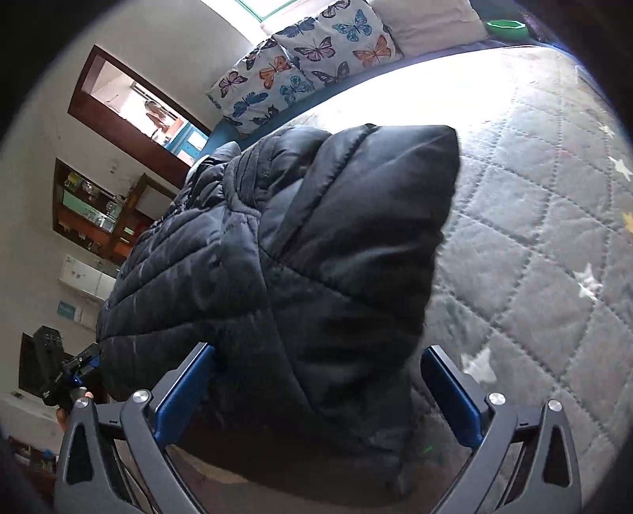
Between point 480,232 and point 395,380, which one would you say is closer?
point 395,380

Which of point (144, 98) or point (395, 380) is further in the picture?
point (144, 98)

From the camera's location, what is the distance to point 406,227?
0.081 metres

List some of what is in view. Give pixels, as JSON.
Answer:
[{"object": "jacket", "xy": [316, 218]}]

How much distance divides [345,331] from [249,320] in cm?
4.3

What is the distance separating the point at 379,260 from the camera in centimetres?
8.1

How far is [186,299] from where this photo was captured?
0.114 metres

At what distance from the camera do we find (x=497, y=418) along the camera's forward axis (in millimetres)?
46

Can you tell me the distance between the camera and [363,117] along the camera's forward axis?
226mm

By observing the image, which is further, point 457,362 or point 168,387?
point 457,362

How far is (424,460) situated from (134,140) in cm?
277.9

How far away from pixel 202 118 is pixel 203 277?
2016mm

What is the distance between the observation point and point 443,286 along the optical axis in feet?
0.387

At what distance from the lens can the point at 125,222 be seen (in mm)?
1793

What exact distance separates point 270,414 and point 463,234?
13.8cm

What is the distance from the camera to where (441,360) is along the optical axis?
0.084m

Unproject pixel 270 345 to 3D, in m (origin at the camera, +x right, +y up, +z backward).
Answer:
(-0.019, -0.029, -0.095)

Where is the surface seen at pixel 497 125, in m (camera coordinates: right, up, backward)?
(0.145, 0.119, -0.127)
